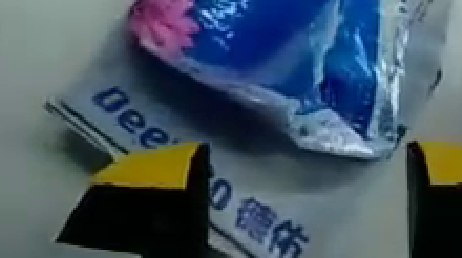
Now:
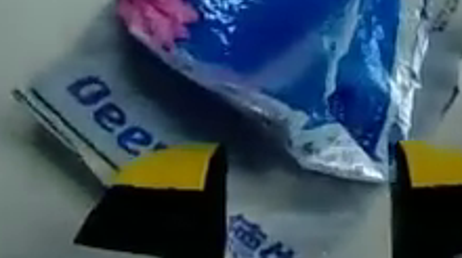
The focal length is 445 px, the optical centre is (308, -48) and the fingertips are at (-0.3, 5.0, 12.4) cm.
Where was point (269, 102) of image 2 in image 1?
[266, 93]
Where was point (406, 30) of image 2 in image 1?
[387, 23]
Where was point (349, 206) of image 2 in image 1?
[349, 183]
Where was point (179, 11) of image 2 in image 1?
[182, 24]
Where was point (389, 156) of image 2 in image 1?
[383, 139]
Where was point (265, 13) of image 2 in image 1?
[258, 19]
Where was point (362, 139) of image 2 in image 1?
[354, 122]
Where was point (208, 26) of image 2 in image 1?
[209, 34]
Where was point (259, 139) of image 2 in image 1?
[259, 126]
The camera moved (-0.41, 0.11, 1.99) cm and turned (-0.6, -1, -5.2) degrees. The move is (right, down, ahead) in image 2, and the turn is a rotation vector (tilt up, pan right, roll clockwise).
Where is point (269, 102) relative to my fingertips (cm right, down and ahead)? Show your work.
Same point in image 1: (266, 93)
Lens distortion: small
Corrected for the turn = (266, 93) rotated by (0.6, 1, 5.2) degrees = (262, 84)
Disparity in y = 84 - 102 = -18 px
Pixels from centre = 84 - (-48) = 132 px
Depth = (focal length * move down - pixels from centre * move ahead) / disparity = (445 * 0.11 - 132 * 1.99) / (-18) = (48.95 - 262.68) / (-18) = -213.73 / (-18) = 11.9 cm
Right of the camera ≈ -1.1 cm
Down from the camera ≈ 4.2 cm
Offset = (right, down, depth) - fingertips = (-1.1, 4.2, 11.9) - (-0.3, 5.0, 12.4) = (-0.8, -0.8, -0.5) cm
Is that point where the fingertips would close? yes
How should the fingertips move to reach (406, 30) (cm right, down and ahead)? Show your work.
Same point in image 1: (387, 23)
Lens distortion: small
Corrected for the turn = (387, 23) rotated by (0.6, 1, 5.2) degrees = (388, 26)
Disparity in x = 388 - 406 = -18 px
Pixels from centre = 388 - 308 = 80 px
Depth = (focal length * move right - pixels from centre * move ahead) / disparity = (445 * (-0.41) - 80 * 1.99) / (-18) = (-182.45 - 159.2) / (-18) = -341.65 / (-18) = 19.0 cm
Right of the camera ≈ 4.3 cm
Down from the camera ≈ 3.4 cm
Offset = (right, down, depth) - fingertips = (4.3, 3.4, 19.0) - (-0.3, 5.0, 12.4) = (4.6, -1.6, 6.6) cm
Is that point where the fingertips would close? no
